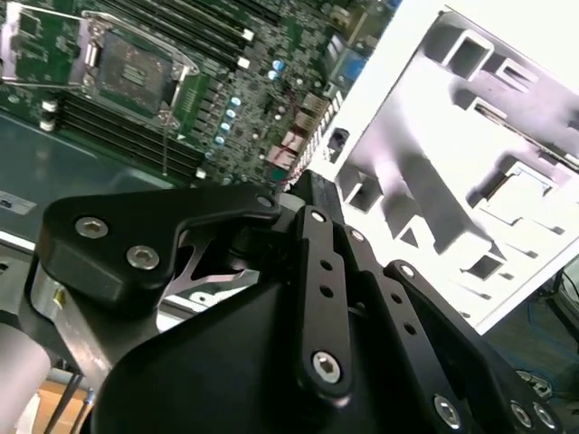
greater camera distance (point (x=473, y=129), point (x=520, y=331)):
point (x=520, y=331)
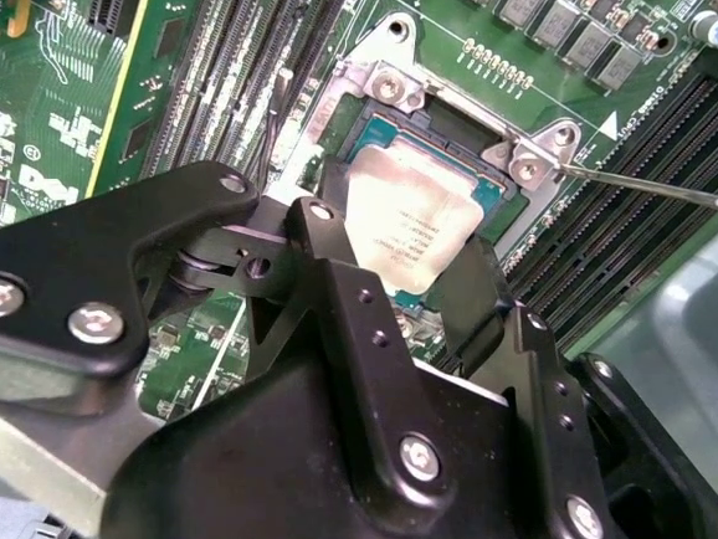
greater camera distance (point (x=538, y=472), point (x=460, y=189)):
point (x=460, y=189)
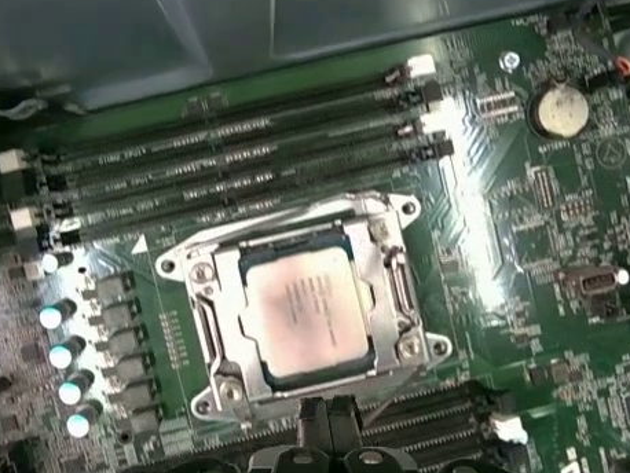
greater camera distance (point (x=226, y=41), point (x=409, y=359)):
point (x=409, y=359)
